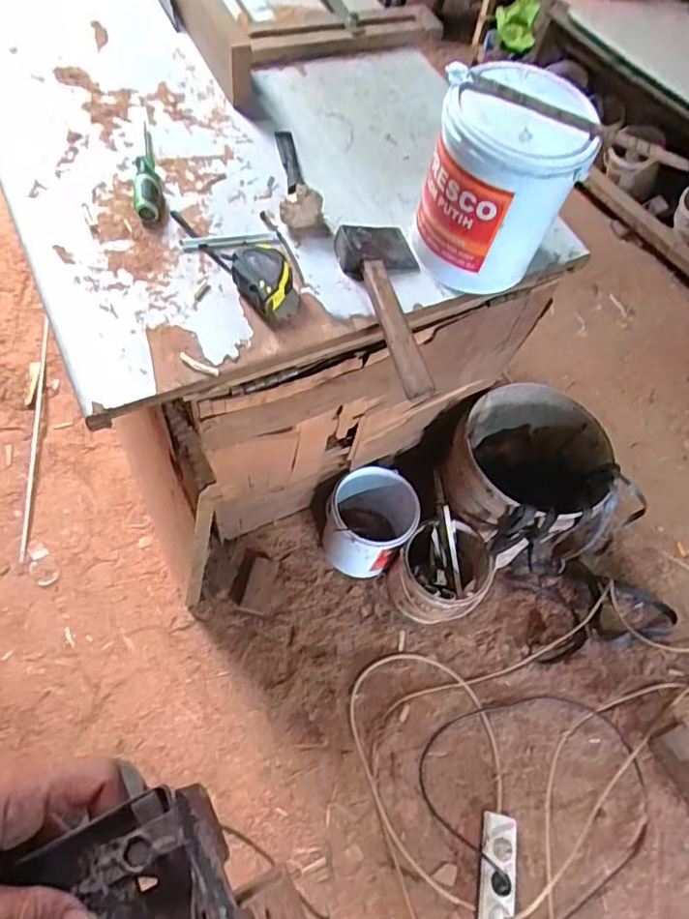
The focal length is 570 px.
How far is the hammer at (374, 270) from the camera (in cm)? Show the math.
Edge pixels: (345, 224), (431, 395)
Physical span across the view: about 24.0 cm
Span in the image = sqrt((431 - 345)^2 + (395 - 224)^2) = 191 px
Depth = focal length * physical span / span in the image = 570 * 24.0 / 191 = 71.6 cm
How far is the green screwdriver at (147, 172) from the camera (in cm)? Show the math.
Edge pixels: (144, 125), (159, 225)
Physical span across the view: about 13.9 cm
Span in the image = sqrt((159 - 144)^2 + (225 - 125)^2) = 101 px
Depth = focal length * physical span / span in the image = 570 * 13.9 / 101 = 78.4 cm
